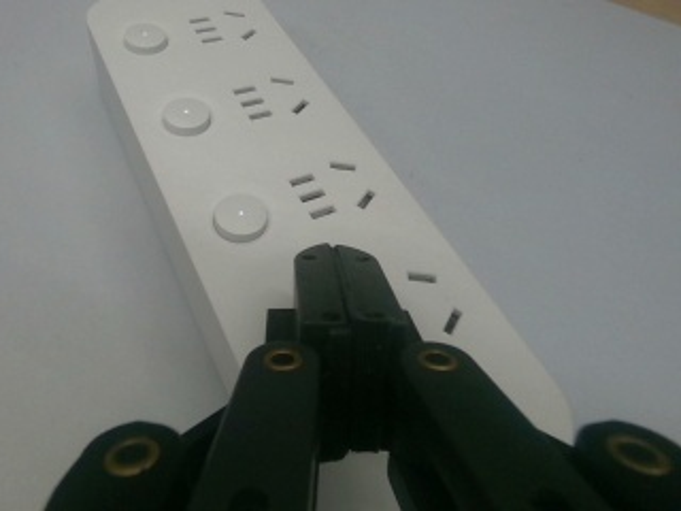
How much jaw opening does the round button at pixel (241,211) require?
15 mm
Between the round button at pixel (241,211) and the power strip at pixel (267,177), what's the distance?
17 mm
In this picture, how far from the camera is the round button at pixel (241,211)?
131 mm
